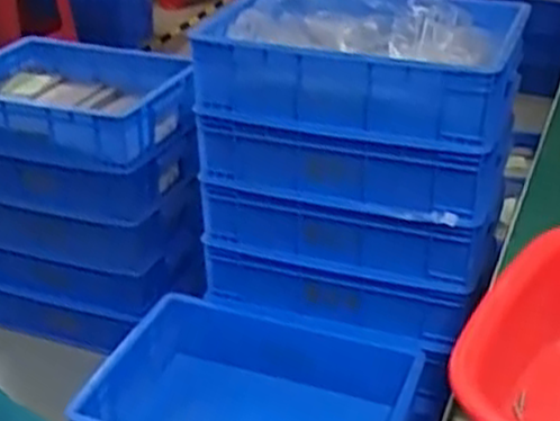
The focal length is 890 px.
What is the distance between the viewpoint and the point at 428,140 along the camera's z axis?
1.114 meters

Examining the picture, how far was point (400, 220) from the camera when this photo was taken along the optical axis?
1.177 m

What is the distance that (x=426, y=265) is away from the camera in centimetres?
119.5

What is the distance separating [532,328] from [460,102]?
62.8 cm

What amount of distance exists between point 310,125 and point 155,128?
49.4cm

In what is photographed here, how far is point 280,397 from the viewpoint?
1.309m

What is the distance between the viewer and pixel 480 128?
110.0cm

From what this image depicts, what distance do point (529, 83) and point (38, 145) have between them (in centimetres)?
168.3

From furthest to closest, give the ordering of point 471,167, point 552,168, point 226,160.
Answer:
point 226,160, point 471,167, point 552,168

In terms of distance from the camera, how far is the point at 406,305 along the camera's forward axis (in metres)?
1.234

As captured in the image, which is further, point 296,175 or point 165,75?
point 165,75

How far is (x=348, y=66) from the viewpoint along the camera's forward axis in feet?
3.625

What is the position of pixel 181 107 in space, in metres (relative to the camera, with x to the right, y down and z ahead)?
(-0.176, -0.183, 1.601)

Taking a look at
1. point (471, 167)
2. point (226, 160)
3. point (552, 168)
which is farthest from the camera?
point (226, 160)

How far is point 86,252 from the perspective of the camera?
1.594m

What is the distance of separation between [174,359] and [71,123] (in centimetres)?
44.6

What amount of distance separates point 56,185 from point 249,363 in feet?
1.589

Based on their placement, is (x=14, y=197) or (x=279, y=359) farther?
(x=14, y=197)

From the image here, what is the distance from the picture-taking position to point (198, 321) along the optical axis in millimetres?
1345

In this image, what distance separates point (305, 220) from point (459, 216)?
0.712 feet

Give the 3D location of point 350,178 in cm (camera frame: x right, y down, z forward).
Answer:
(9.3, -4.2, 118.1)

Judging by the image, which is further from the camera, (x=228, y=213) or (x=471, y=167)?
(x=228, y=213)

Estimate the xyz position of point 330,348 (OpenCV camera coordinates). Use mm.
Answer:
(73, 201, 1296)
